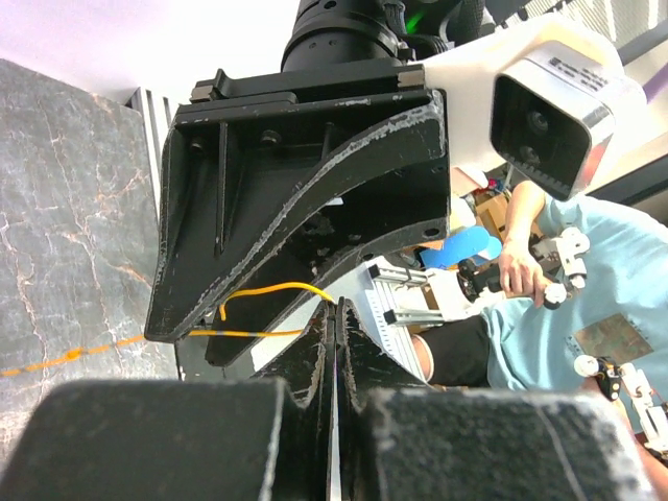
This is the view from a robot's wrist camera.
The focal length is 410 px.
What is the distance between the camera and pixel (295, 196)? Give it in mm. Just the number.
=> 134
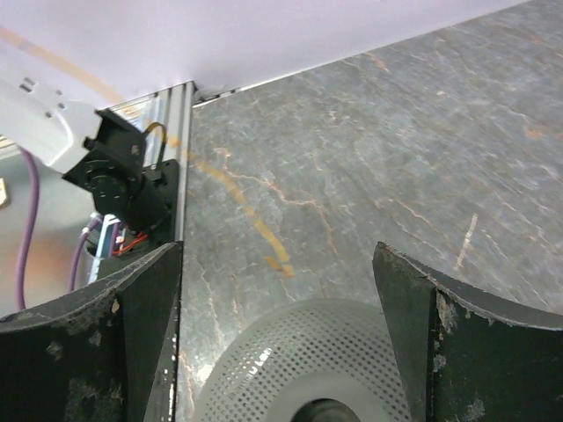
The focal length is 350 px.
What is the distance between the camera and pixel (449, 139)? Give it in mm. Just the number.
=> 420
